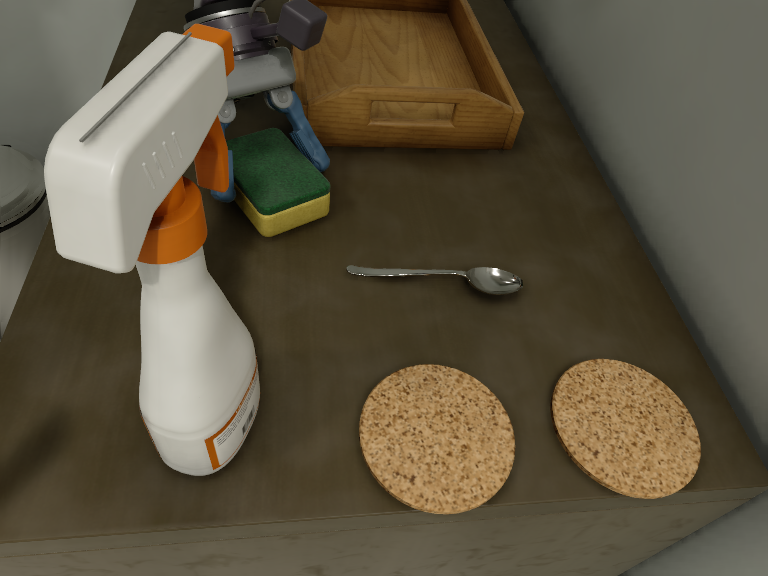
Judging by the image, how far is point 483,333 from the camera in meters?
0.414

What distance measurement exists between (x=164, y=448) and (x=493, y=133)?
1.368ft

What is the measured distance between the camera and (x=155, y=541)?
31.3 cm

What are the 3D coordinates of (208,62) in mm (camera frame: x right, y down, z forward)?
(-62, -79, 195)

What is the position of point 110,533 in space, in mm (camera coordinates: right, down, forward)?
(-147, 132, 297)

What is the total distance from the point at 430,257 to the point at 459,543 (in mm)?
216

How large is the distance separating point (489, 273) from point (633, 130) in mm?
220

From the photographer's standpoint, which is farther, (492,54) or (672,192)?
(492,54)

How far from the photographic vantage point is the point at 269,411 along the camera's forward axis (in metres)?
0.353

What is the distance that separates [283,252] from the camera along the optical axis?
1.453 feet

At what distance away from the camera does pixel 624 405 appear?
1.247 feet

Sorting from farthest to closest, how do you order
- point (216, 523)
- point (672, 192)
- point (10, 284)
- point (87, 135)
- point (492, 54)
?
point (10, 284) > point (492, 54) > point (672, 192) > point (216, 523) > point (87, 135)

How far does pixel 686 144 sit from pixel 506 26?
0.398 m

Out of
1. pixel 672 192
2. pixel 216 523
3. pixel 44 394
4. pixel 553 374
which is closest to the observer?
pixel 216 523

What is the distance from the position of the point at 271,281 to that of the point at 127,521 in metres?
0.187

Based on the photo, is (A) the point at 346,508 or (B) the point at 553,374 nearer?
(A) the point at 346,508

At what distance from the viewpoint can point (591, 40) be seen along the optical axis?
599mm

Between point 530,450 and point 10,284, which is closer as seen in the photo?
point 530,450

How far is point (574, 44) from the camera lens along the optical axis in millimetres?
635

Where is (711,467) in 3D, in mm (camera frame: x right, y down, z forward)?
(215, 118, 364)

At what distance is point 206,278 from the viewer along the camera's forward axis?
24.0 cm

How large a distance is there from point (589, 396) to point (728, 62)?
0.883 feet

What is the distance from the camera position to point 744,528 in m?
0.400
